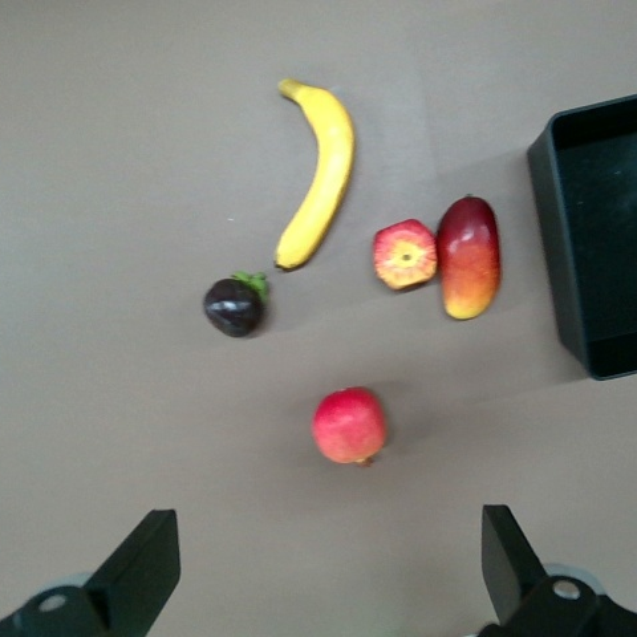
<question>From what the wrist cam shows, up or down to be dead-on the banana? Answer in a sentence.</question>
<answer>To face the banana head-on, the arm should shift in its camera frame up.</answer>
<question>How much approach distance remains between the fingertips and the banana? In cm, please. Answer in a sentence.</question>
<answer>Moving straight along its axis, the tool tip reaches the level of the banana after 35.9 centimetres.</answer>
<question>Along the gripper's pointing direction, would the round red pomegranate lie beyond a 50 centimetres advance?</question>
<answer>No</answer>
